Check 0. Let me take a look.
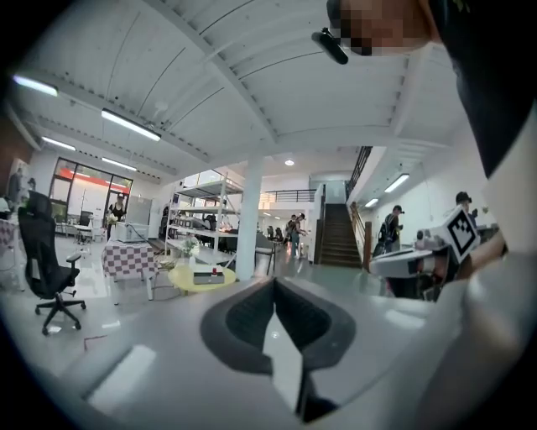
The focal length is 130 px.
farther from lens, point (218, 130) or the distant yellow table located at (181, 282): point (218, 130)
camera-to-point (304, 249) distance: 4.28 meters
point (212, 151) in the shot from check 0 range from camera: 2.77 meters
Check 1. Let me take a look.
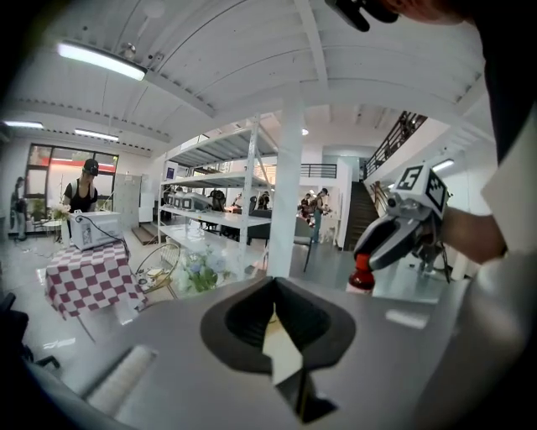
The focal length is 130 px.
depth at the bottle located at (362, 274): 0.14 meters
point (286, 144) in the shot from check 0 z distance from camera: 2.08 meters
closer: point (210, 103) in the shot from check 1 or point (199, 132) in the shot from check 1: point (210, 103) in the shot from check 1
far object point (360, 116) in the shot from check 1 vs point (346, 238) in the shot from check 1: point (360, 116) in the shot from check 1
